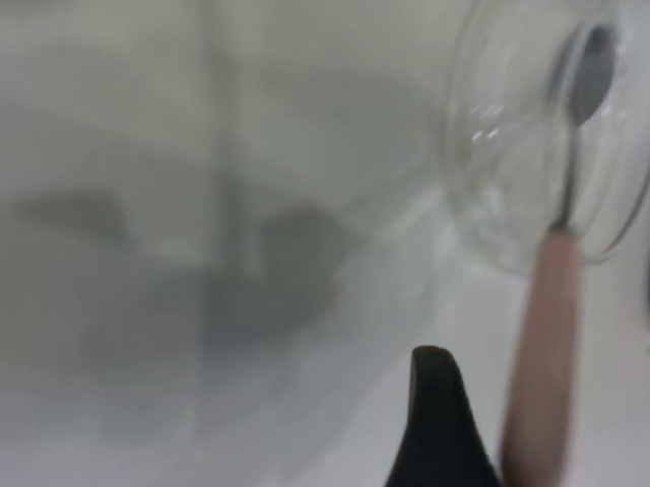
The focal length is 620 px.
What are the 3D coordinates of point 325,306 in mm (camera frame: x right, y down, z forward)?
(-1, 13, 143)

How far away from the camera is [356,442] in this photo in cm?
16.4

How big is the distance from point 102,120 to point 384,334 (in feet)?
0.298

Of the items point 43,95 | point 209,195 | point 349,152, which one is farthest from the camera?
point 349,152

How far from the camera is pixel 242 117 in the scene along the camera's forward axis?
0.116 meters

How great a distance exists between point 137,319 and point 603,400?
0.240 m

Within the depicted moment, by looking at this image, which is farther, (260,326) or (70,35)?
(260,326)

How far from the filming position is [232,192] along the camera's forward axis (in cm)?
11.8

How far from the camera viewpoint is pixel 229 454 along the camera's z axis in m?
0.133

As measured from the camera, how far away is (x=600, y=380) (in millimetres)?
276

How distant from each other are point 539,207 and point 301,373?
0.339ft

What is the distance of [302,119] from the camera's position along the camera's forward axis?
12.6 cm

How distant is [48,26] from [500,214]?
0.134m

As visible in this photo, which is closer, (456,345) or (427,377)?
(427,377)

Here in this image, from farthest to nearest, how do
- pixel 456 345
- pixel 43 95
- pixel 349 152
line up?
pixel 456 345 → pixel 349 152 → pixel 43 95

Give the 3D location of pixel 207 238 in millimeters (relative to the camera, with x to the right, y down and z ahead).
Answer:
(-23, -2, 116)

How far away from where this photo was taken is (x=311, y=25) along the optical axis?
0.401ft

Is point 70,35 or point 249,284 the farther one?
point 249,284

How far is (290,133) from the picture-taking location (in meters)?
0.125

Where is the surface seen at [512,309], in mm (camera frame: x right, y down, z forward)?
(60, 20, 207)

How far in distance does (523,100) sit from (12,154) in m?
0.138

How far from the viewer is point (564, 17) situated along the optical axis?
18.2 centimetres

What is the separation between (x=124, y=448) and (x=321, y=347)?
0.049 meters
